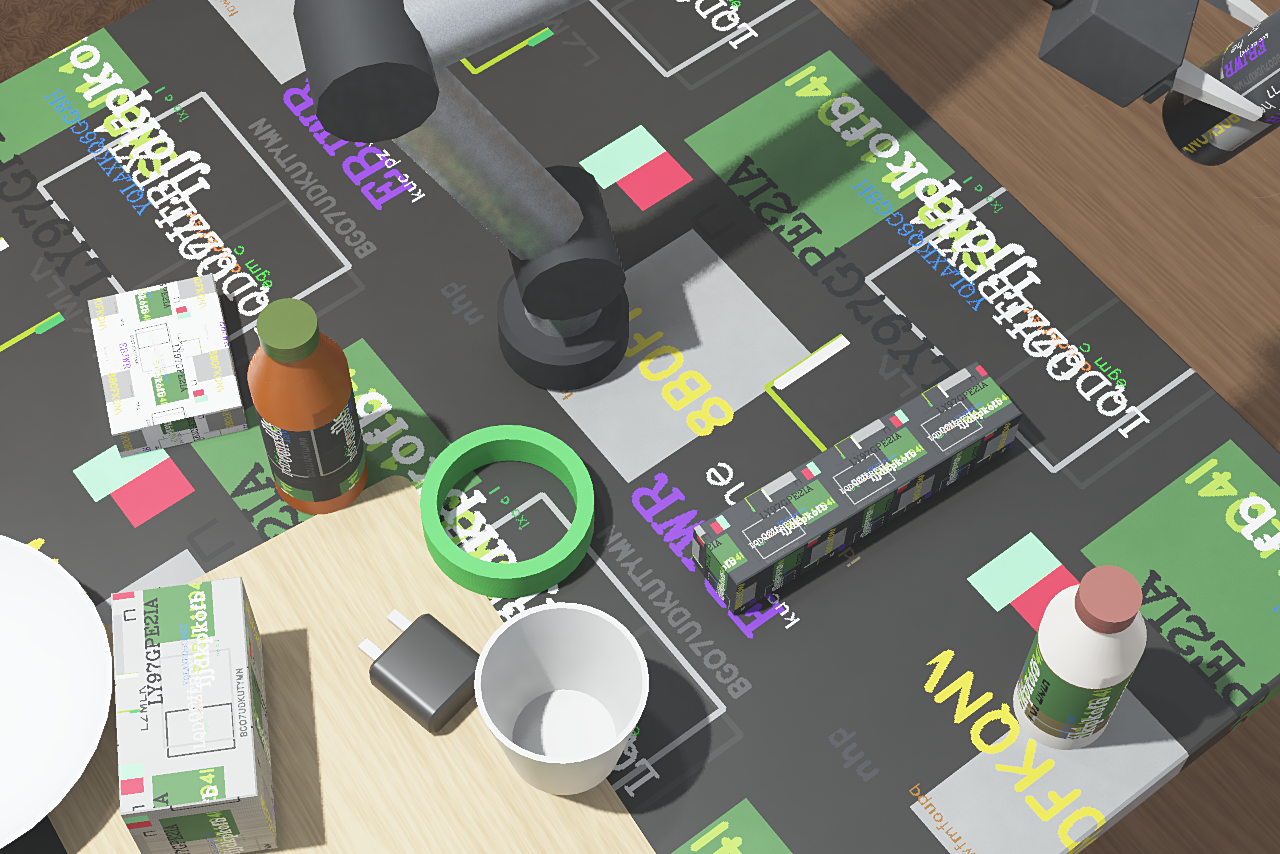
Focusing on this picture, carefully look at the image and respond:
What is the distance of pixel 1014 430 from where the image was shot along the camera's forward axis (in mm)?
1245

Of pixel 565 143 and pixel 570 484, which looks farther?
pixel 565 143

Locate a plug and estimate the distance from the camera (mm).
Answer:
(424,670), 1165 mm

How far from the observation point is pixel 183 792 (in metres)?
1.075

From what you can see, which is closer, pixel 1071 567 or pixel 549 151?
pixel 1071 567

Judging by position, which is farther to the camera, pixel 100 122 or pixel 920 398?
pixel 100 122

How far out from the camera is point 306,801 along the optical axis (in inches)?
45.39

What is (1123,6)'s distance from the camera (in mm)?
1179

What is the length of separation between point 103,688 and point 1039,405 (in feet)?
1.761

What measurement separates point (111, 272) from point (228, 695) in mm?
327

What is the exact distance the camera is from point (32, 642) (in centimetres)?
118.4

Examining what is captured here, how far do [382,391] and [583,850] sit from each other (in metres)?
0.295

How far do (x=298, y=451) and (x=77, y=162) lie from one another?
296 millimetres

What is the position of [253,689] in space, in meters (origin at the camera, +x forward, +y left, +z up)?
(1.121, 0.192, -0.131)

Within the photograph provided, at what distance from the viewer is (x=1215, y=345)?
7.669ft

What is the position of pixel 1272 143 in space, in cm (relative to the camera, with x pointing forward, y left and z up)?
(246.9, -69.4, 31.1)

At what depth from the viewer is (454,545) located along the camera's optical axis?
1200 millimetres

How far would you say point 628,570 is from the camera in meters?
1.222
